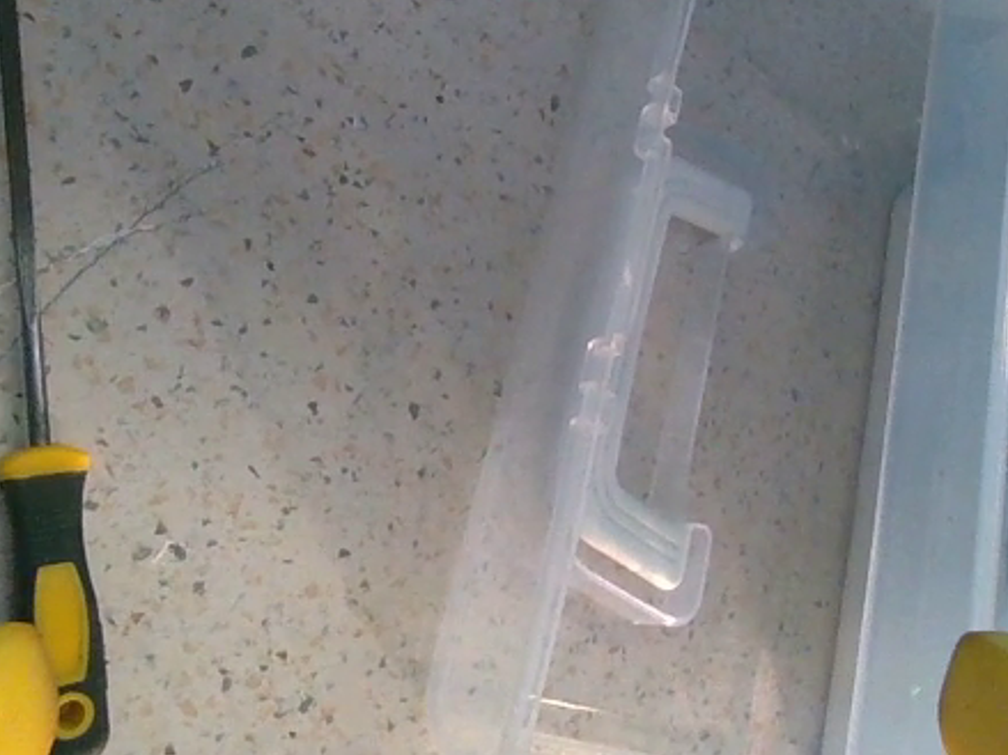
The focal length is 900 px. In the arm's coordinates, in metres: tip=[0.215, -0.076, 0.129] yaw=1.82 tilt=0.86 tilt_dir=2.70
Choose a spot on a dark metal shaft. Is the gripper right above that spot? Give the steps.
Dark metal shaft: pixel (10, 51)
Where the gripper would land: (162, 577)
Gap right in the picture ~ -0.038 m
Gap up in the picture ~ 0.107 m
Picture right, in the arm's axes = (cos(yaw), sin(yaw)) = (cos(1.82), sin(1.82)) = (-0.247, 0.969)
Picture up, in the arm's axes = (-sin(yaw), cos(yaw)) = (-0.969, -0.247)
Move = gap right * picture right + gap up * picture up = -0.038 * (-0.247, 0.969) + 0.107 * (-0.969, -0.247) = (-0.094, -0.063) m
New position = tip + move = (0.215, -0.076) + (-0.094, -0.063) = (0.121, -0.139) m
Distance to move = sqrt((-0.094)**2 + (-0.063)**2) = 0.113 m
Lined up (within 0.02 m)? 0.113 >= 0.02, so no
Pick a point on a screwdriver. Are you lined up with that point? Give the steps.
Screwdriver: pixel (40, 478)
Where the gripper would land: (162, 577)
Gap right in the picture ~ -0.027 m
Gap up in the picture ~ 0.020 m
Picture right, in the arm's axes = (cos(yaw), sin(yaw)) = (cos(1.82), sin(1.82)) = (-0.247, 0.969)
Picture up, in the arm's axes = (-sin(yaw), cos(yaw)) = (-0.969, -0.247)
Move = gap right * picture right + gap up * picture up = -0.027 * (-0.247, 0.969) + 0.020 * (-0.969, -0.247) = (-0.013, -0.031) m
New position = tip + move = (0.215, -0.076) + (-0.013, -0.031) = (0.202, -0.107) m
Distance to move = sqrt((-0.013)**2 + (-0.031)**2) = 0.034 m
Lined up (within 0.02 m)? 0.034 >= 0.02, so no
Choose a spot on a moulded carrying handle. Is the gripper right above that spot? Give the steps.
Moulded carrying handle: pixel (644, 556)
Where the gripper would land: (162, 577)
Gap right in the picture ~ 0.131 m
Gap up in the picture ~ 0.000 m
Picture right, in the arm's axes = (cos(yaw), sin(yaw)) = (cos(1.82), sin(1.82)) = (-0.247, 0.969)
Picture up, in the arm's axes = (-sin(yaw), cos(yaw)) = (-0.969, -0.247)
Move = gap right * picture right + gap up * picture up = 0.131 * (-0.247, 0.969) + 0.000 * (-0.969, -0.247) = (-0.032, 0.127) m
New position = tip + move = (0.215, -0.076) + (-0.032, 0.127) = (0.183, 0.051) m
Distance to move = sqrt((-0.032)**2 + 0.127**2) = 0.131 m
Lined up (within 0.02 m)? 0.131 >= 0.02, so no
